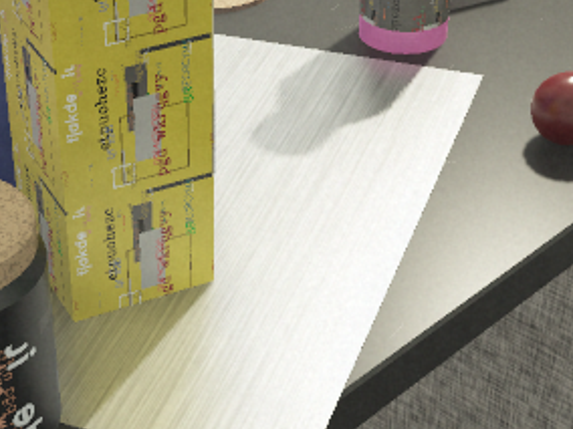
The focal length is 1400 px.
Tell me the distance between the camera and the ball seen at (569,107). 75.9 cm
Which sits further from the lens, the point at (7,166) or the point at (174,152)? the point at (7,166)
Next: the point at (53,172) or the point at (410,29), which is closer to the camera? the point at (53,172)
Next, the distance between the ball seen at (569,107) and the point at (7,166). 29.8 cm
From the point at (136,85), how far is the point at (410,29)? 30.8 cm
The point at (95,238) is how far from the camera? 62.5 cm
